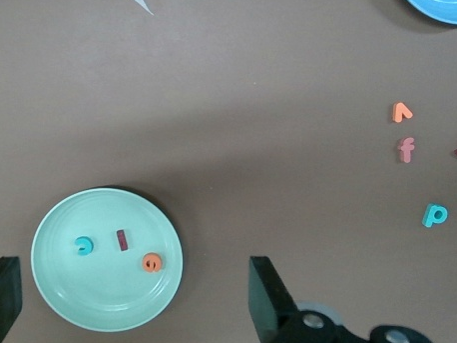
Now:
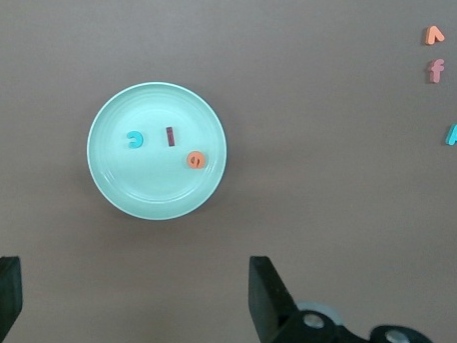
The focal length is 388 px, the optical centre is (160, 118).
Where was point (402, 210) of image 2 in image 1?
[381, 298]
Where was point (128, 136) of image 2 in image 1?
[76, 242]
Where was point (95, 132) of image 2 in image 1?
[39, 243]
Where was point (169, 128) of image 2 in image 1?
[120, 231]
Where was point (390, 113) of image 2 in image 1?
[360, 197]
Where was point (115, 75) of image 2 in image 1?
[57, 178]
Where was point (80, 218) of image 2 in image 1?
[34, 329]
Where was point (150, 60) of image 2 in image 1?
[93, 160]
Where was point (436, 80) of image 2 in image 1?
[407, 160]
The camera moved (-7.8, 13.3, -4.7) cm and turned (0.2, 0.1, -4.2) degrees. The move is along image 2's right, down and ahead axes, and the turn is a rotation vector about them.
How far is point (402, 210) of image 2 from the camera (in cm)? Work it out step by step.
Match in image 1: (381, 298)
Lens distortion: small
With the camera's turn undone = (381, 298) rotated by (-0.2, -0.1, 4.2) degrees = (367, 315)
Shift in y = 315 - 210 = 105 px
Pixels from centre = 315 - 118 = 197 px
Depth = (focal length × move down - pixels from centre × move ahead) / shift = (388 × 13.3 - 197 × (-4.7)) / 105 = (5160.4 - (-925.9)) / 105 = 6086.3 / 105 = 58.0 cm
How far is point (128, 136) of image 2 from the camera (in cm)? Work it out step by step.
Match in image 1: (76, 242)
Lens distortion: small
With the camera's turn undone = (76, 242) rotated by (-0.2, -0.1, 4.2) degrees = (66, 237)
Shift in y = 237 - 136 = 101 px
Pixels from centre = 237 - 118 = 119 px
Depth = (focal length × move down - pixels from centre × move ahead) / shift = (388 × 13.3 - 119 × (-4.7)) / 101 = (5160.4 - (-559.3)) / 101 = 5719.7 / 101 = 56.6 cm
